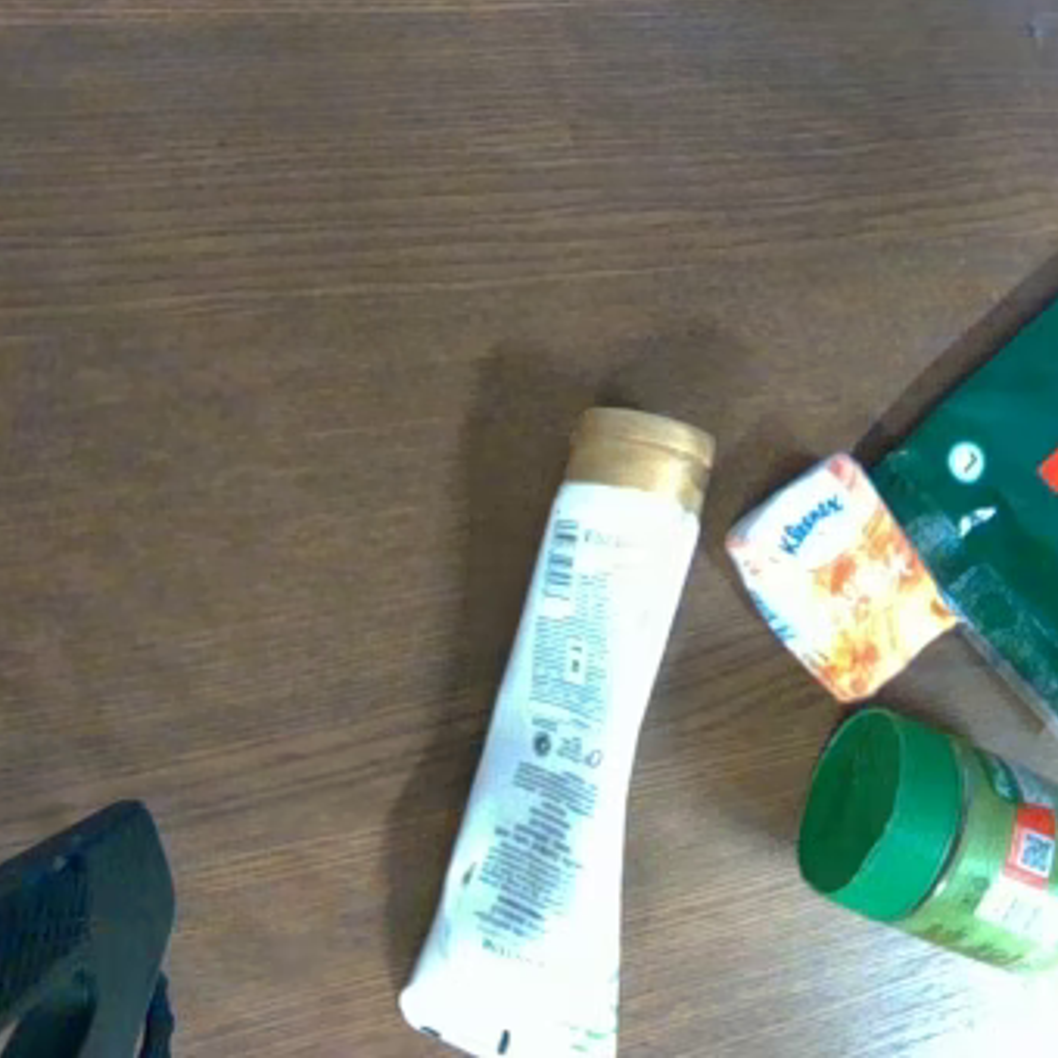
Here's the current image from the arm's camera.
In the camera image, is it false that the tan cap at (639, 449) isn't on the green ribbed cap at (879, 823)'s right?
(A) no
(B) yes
(A)
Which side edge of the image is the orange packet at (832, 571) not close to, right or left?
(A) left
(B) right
(A)
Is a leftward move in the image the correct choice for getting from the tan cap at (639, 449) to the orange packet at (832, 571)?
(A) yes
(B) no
(B)
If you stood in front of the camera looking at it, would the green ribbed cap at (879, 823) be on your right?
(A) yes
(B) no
(B)
